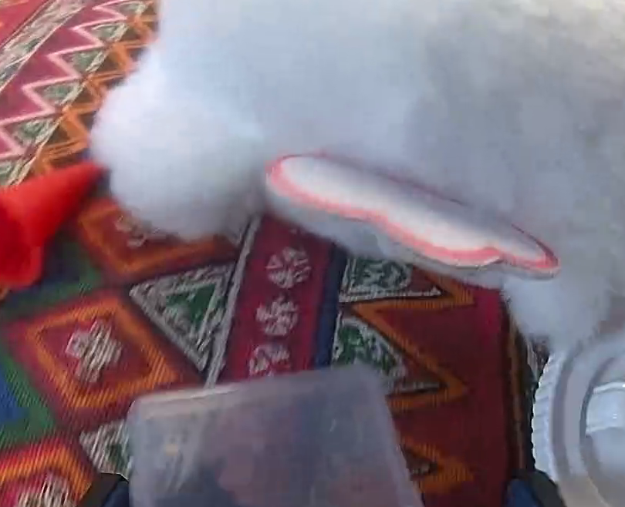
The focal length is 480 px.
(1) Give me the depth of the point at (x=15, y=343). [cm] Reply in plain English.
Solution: The depth is 13.2 cm.
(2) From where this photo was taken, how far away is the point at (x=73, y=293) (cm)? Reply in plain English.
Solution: 14.5 cm from the camera.
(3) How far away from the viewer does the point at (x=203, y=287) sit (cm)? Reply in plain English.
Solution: Roughly 14.9 cm.
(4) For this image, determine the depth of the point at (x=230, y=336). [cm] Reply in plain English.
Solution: That's 13.9 cm.
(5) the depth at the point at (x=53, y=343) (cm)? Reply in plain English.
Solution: Close to 13.3 cm.
